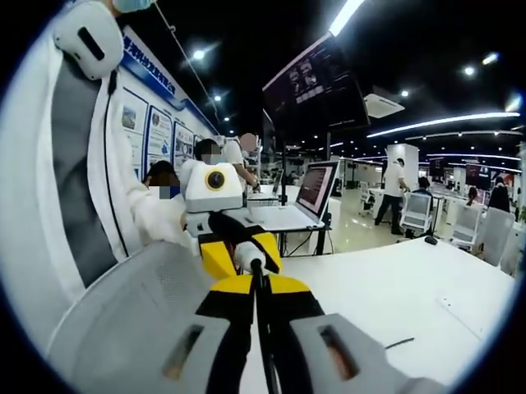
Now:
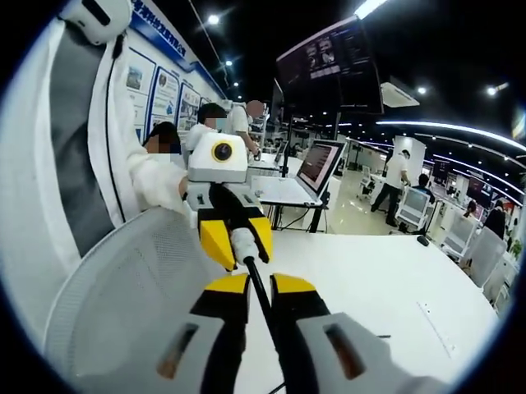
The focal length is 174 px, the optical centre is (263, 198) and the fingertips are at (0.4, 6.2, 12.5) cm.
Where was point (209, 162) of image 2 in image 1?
[205, 192]
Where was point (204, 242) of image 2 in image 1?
[206, 264]
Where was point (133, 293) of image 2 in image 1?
[138, 322]
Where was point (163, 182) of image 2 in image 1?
[165, 217]
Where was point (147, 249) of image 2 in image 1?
[151, 280]
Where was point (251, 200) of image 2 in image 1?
[252, 221]
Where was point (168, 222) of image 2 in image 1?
[171, 255]
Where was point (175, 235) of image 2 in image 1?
[178, 267]
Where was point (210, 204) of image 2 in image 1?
[210, 230]
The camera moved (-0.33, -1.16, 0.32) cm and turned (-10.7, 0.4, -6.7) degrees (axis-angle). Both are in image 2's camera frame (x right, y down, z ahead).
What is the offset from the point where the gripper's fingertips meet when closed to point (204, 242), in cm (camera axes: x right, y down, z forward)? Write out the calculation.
In image 1: (206, 264)
Lens distortion: too large to triangulate
Depth ≈ 14.3 cm
Right of the camera ≈ -5.2 cm
Down from the camera ≈ 3.9 cm
Offset = (right, down, depth) - fingertips = (-5.2, 3.9, 14.3) - (0.4, 6.2, 12.5) = (-5.6, -2.3, 1.8) cm
Between the fingers? no
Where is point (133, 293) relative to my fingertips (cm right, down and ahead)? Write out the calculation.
In image 1: (138, 322)
Lens distortion: too large to triangulate
Depth ≈ 15.2 cm
Right of the camera ≈ -16.9 cm
Down from the camera ≈ 12.5 cm
Offset = (right, down, depth) - fingertips = (-16.9, 12.5, 15.2) - (0.4, 6.2, 12.5) = (-17.3, 6.3, 2.7) cm
Between the fingers? no
